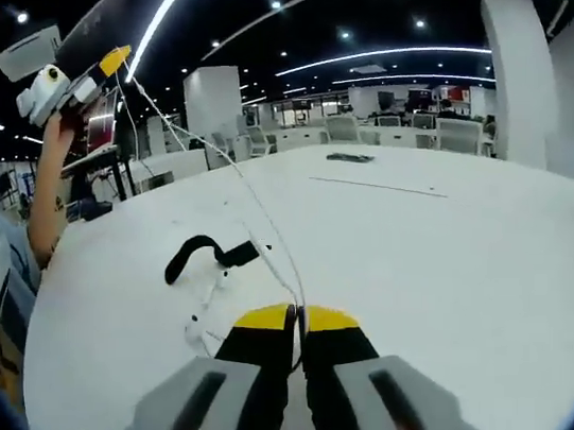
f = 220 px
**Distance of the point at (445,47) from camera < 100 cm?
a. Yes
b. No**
b. No

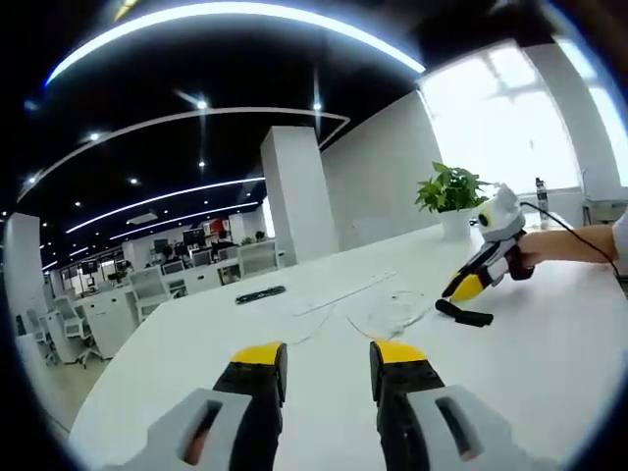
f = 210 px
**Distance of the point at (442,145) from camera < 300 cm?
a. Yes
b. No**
a. Yes

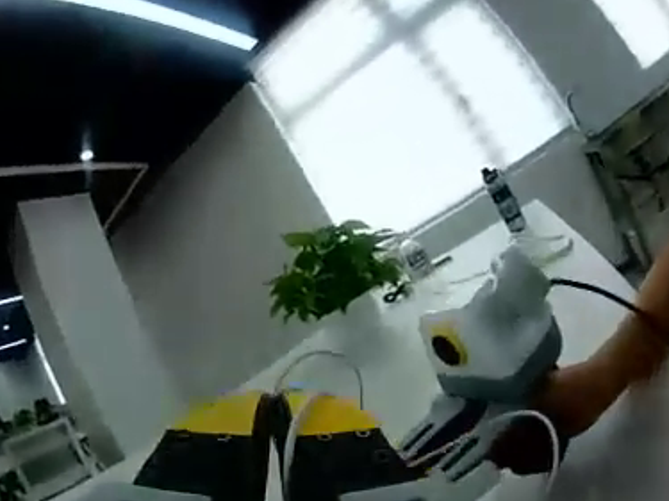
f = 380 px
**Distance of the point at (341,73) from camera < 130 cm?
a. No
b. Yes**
a. No

